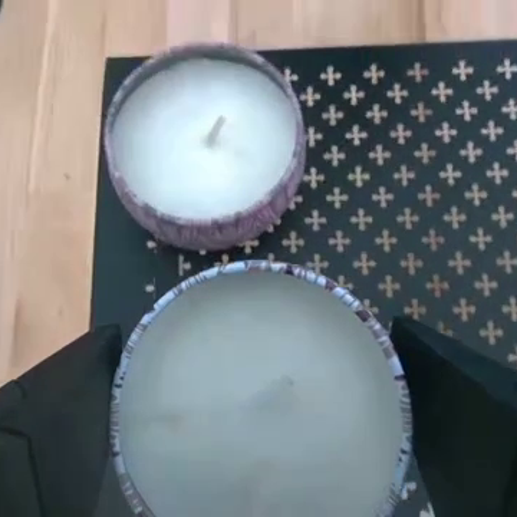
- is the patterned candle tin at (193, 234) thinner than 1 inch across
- Nope.
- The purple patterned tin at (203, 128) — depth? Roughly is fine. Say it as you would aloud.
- Six inches.
